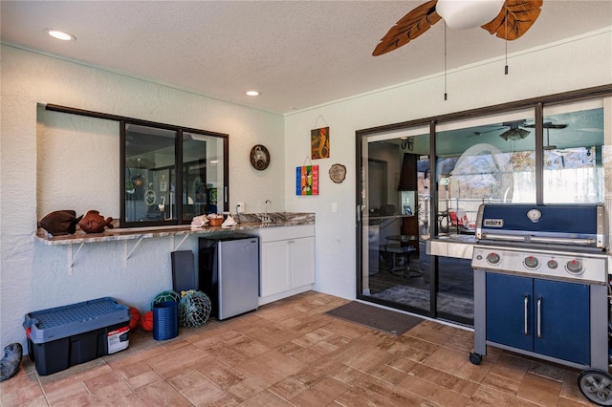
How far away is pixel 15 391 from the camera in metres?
2.28

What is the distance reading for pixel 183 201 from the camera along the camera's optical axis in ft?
12.5

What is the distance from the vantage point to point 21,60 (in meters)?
2.77

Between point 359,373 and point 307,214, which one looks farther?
point 307,214

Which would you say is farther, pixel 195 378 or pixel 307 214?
pixel 307 214

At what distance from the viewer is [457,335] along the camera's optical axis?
10.3 feet

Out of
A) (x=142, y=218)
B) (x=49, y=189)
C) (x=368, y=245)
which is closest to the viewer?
(x=49, y=189)

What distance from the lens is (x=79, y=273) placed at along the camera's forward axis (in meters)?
3.07

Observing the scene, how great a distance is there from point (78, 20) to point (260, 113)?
2529 millimetres

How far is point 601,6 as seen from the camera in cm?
226

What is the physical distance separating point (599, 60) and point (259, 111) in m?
3.63

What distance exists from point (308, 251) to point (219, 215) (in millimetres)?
1339

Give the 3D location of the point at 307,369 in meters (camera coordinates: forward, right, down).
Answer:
(2.59, 0.01, 1.30)

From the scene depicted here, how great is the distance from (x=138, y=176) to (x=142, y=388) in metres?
2.06

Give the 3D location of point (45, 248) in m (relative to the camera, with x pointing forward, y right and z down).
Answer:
(2.88, -2.28, 0.40)

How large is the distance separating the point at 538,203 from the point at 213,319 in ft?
11.1

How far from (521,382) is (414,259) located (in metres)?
1.75

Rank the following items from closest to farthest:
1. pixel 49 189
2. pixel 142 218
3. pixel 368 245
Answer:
pixel 49 189 < pixel 142 218 < pixel 368 245

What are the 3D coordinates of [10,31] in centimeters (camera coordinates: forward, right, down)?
(250, -224, -131)

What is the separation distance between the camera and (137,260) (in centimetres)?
344

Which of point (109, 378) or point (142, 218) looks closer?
point (109, 378)

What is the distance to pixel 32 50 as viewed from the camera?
2.81m

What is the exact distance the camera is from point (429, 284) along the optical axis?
3602 mm
